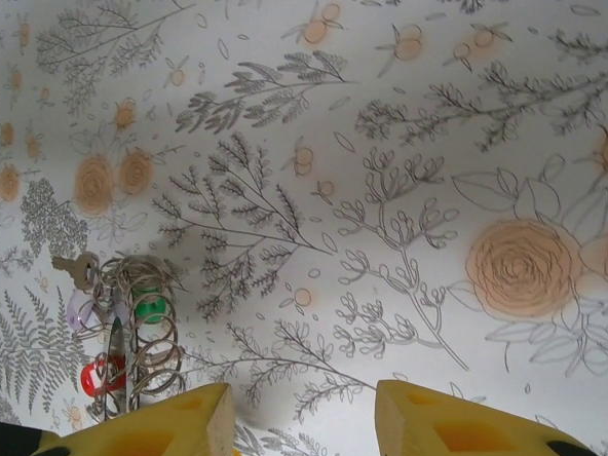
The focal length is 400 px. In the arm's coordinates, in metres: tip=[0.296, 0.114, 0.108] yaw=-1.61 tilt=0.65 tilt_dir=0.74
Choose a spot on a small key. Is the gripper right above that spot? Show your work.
Small key: at (81, 269)
Going straight down, the gripper lands at: (404, 326)
Error right in the picture: about -0.225 m
Error up in the picture: about 0.024 m
Picture right, in the arm's axes = (cos(yaw), sin(yaw)) = (cos(-1.61), sin(-1.61)) = (-0.039, -0.999)
Picture up, in the arm's axes = (-sin(yaw), cos(yaw)) = (0.999, -0.039)
Move = error right * picture right + error up * picture up = -0.225 * (-0.039, -0.999) + 0.024 * (0.999, -0.039) = (0.033, 0.224) m
Goal = tip + move = (0.296, 0.114) + (0.033, 0.224) = (0.329, 0.338) m
Distance to move = sqrt(0.033^2 + 0.224^2) = 0.226 m
Lined up (within 0.02 m)? 0.226 >= 0.02, so no
